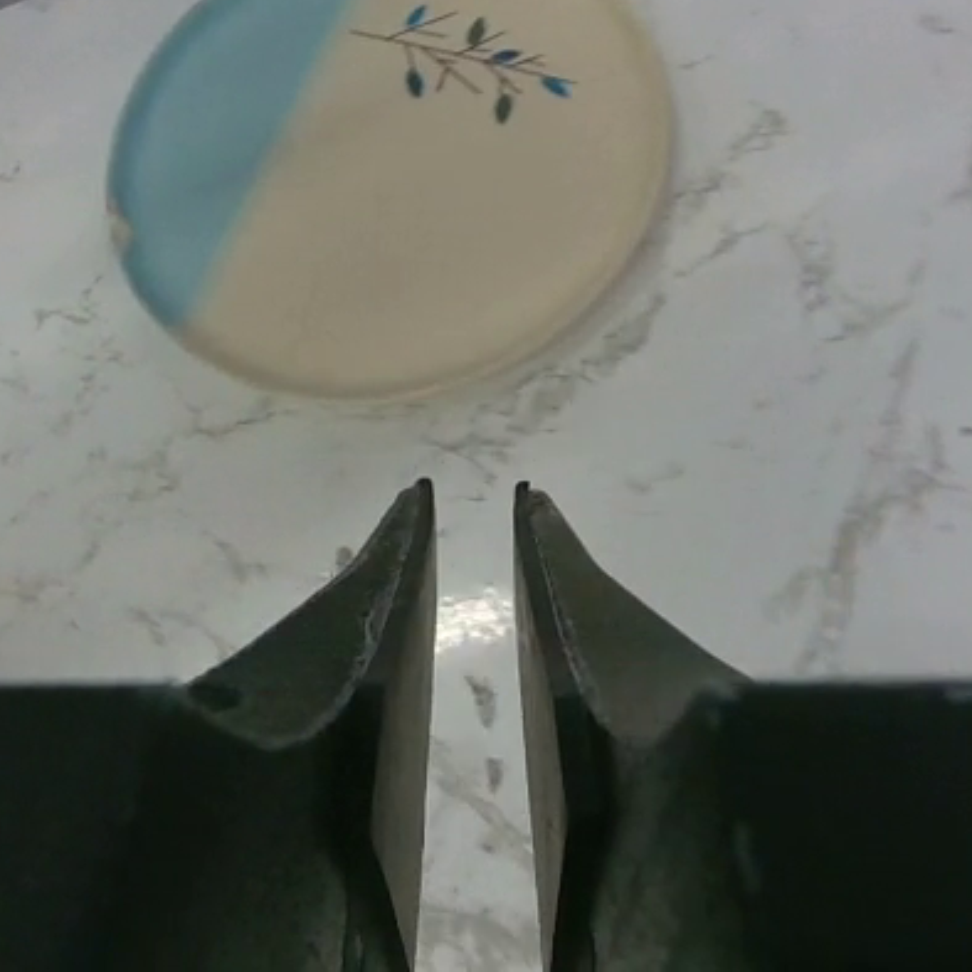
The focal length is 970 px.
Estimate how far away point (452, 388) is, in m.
0.325
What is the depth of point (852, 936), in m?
0.030
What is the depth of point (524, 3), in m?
0.372
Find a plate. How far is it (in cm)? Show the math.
Position in the image: (391, 151)
Endpoints: (116, 239), (665, 79)
Size in the image = √((665 - 116)² + (239 - 79)²) = 572 px
True size ≈ 21.0 cm
Depth = focal length · true size / size in the image = 970 · 21.0 / 572 = 35.6 cm
